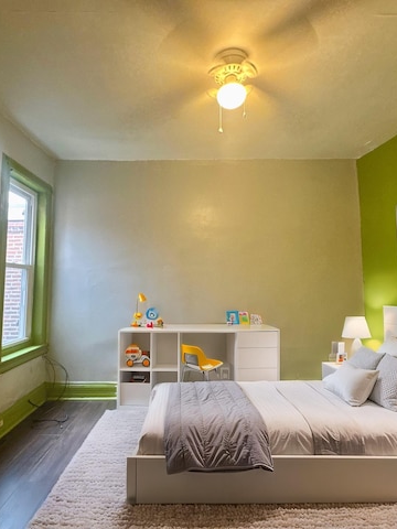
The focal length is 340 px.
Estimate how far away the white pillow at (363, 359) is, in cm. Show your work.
Edge pixels: (351, 355), (377, 366)
Physical span ≈ 22.6 cm
Span in the image = √((377 - 351)² + (366 - 355)²) = 28 px
Distance from the camera = focal length × physical span / span in the image = 340 × 22.6 / 28 = 274.4 cm
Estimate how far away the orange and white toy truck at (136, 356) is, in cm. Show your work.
Edge pixels: (124, 355), (149, 355)
Physical span ≈ 25.3 cm
Span in the image = 149 - 124 = 25 px
Distance from the camera = focal length × physical span / span in the image = 340 × 25.3 / 25 = 344.1 cm
